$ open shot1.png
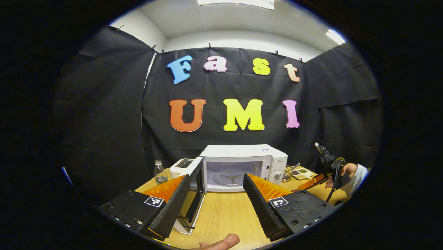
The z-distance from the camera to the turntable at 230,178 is 21.9 inches.
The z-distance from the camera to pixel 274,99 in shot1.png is 33.5 inches.
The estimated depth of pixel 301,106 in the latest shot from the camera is 32.6 inches.
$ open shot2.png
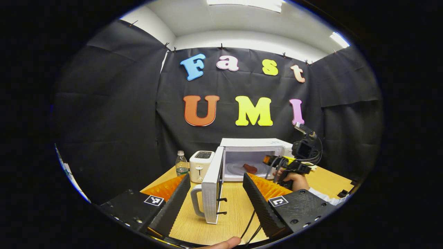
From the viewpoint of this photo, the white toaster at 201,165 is 19.6 inches away.
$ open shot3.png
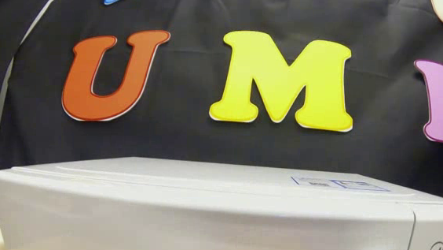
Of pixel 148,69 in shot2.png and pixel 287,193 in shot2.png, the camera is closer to pixel 287,193 in shot2.png.
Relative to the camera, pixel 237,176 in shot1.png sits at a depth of 22.1 inches.
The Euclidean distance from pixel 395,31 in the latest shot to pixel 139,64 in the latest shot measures 28.3 inches.
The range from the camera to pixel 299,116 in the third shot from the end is 32.5 inches.
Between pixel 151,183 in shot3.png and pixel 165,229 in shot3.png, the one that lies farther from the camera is pixel 151,183 in shot3.png.
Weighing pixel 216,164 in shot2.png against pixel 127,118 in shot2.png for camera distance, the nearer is pixel 216,164 in shot2.png.
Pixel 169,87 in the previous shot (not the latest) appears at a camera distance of 33.5 inches.
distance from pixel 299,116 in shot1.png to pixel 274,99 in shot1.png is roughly 11.9 inches
